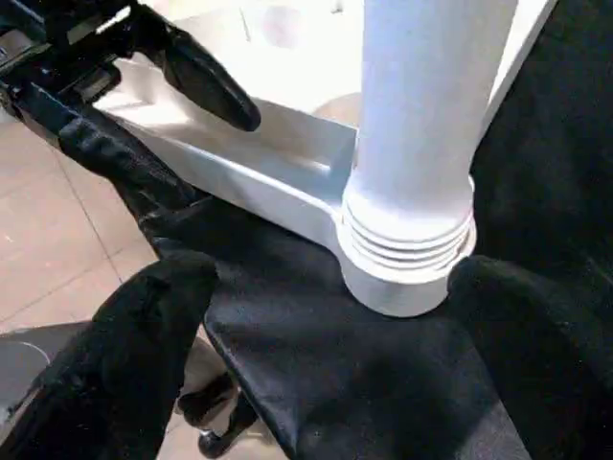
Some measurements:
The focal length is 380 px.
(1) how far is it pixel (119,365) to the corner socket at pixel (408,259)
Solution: Approximately 10.7 cm
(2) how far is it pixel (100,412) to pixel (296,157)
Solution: Approximately 19.6 cm
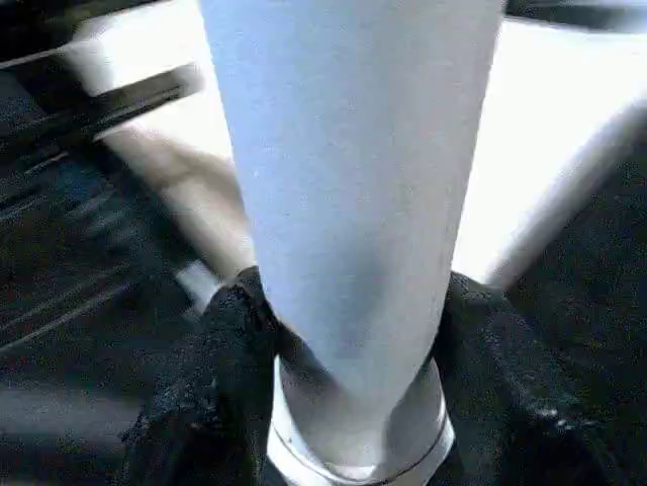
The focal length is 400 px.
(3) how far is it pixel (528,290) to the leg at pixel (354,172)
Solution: Approximately 15.8 cm
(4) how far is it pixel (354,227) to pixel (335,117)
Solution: Approximately 1.8 cm
